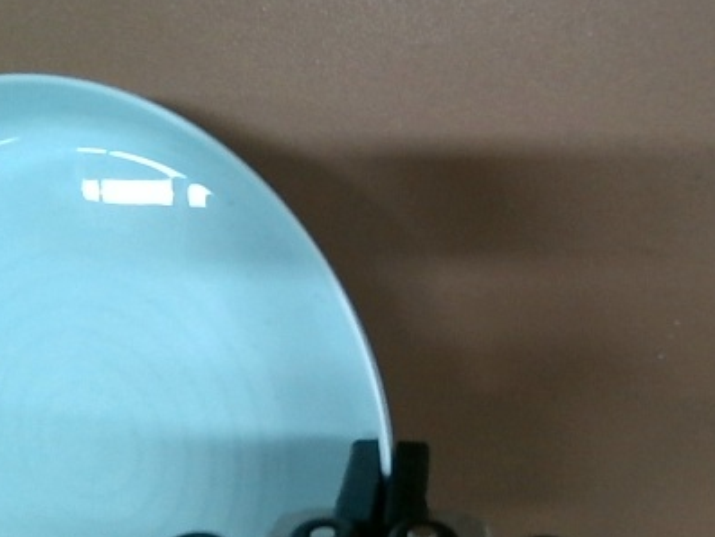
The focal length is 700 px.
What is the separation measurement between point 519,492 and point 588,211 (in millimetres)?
85

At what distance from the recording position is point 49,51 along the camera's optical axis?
0.616 feet

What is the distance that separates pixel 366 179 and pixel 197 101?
4.8 centimetres

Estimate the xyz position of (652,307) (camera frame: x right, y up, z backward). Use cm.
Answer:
(8.1, -1.1, -18.5)

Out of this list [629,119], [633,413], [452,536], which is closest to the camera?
[452,536]

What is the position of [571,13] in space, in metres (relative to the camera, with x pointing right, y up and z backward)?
(0.054, 0.064, -0.168)

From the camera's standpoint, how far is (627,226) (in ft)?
0.59

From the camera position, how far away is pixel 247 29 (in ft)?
0.59

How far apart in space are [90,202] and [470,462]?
12.5 cm

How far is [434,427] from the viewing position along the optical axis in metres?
0.20

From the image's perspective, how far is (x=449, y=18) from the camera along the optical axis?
172mm

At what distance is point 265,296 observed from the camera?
179 mm

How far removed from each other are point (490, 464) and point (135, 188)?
12.3 cm

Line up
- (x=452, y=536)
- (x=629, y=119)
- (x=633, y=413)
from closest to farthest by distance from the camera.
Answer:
(x=452, y=536) → (x=629, y=119) → (x=633, y=413)

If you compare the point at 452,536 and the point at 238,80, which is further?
the point at 238,80

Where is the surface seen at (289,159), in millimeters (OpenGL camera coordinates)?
(-18, 29, -187)

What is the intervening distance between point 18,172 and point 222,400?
0.08 m

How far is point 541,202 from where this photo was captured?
0.18 meters

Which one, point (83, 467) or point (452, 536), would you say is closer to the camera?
point (452, 536)

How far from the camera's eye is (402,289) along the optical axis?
19.2 centimetres

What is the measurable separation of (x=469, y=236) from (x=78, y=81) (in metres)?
0.10

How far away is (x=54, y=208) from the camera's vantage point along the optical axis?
18.5 cm
